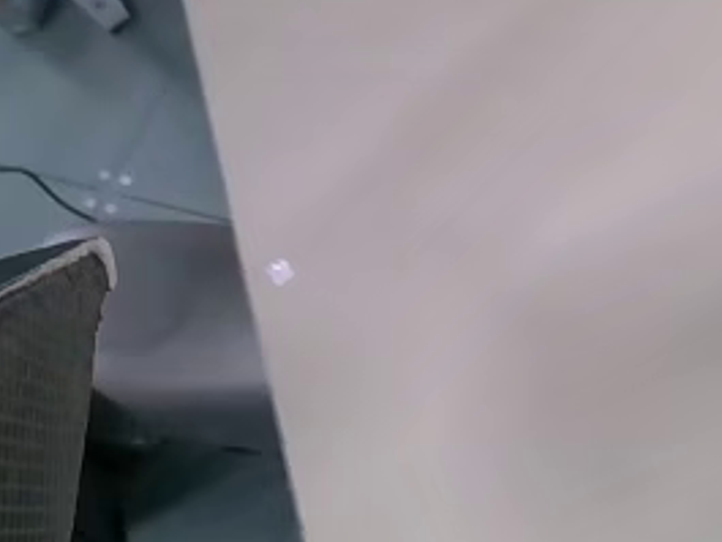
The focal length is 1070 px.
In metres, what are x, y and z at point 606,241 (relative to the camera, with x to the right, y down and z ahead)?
(0.043, -0.005, 0.186)

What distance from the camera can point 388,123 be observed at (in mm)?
223

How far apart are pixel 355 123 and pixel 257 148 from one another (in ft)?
0.083

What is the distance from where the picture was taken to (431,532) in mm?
178

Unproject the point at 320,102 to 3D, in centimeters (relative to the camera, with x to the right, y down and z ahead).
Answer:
(-1.0, -3.8, 23.5)

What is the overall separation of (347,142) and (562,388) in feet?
0.252

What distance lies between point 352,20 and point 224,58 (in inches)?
1.40

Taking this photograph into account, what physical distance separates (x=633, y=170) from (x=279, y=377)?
78 millimetres

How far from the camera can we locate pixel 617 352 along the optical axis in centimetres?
17.6

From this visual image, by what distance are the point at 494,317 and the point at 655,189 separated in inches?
1.44

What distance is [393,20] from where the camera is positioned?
23.5 cm

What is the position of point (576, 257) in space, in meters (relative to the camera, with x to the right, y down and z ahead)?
(0.038, -0.003, 0.188)

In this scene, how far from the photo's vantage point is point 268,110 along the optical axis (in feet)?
0.795

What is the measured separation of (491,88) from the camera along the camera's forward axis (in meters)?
0.213

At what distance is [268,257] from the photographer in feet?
0.734

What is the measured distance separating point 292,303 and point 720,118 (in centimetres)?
9.0

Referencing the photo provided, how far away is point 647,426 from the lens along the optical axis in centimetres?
16.8

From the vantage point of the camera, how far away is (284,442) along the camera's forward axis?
0.659 ft
